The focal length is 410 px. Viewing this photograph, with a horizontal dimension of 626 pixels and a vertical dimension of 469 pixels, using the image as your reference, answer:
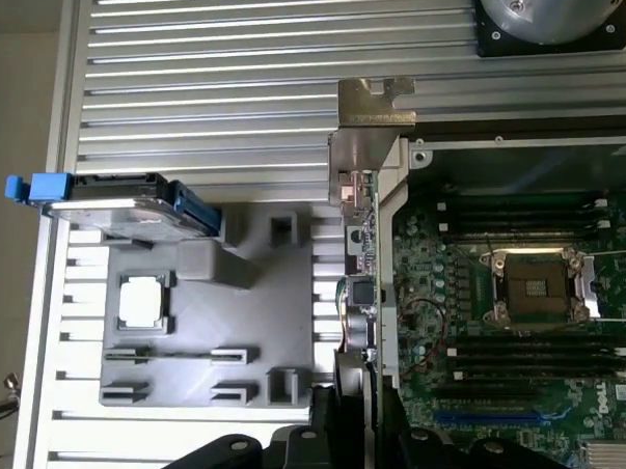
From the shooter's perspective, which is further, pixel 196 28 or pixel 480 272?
pixel 196 28

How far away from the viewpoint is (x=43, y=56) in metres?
1.66

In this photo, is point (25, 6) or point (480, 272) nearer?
point (480, 272)

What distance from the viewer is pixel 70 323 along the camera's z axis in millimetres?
440

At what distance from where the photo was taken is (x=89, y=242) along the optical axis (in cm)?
45.4

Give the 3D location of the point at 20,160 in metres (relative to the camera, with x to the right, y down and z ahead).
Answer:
(-1.134, -0.288, 1.589)

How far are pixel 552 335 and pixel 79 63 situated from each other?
1.975 feet

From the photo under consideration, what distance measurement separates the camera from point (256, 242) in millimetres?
430

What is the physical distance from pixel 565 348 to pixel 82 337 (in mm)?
485

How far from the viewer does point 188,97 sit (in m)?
0.47

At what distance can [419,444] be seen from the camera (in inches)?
3.53

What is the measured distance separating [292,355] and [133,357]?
0.15 meters

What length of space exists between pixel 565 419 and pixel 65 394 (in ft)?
1.62

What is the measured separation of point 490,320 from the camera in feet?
1.24

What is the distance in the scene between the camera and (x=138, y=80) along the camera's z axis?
1.593ft

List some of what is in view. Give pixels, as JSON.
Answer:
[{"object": "gpu", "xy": [363, 263]}]

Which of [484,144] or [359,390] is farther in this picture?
[484,144]

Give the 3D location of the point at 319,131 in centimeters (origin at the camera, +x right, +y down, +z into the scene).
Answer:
(0.7, -11.3, 45.1)
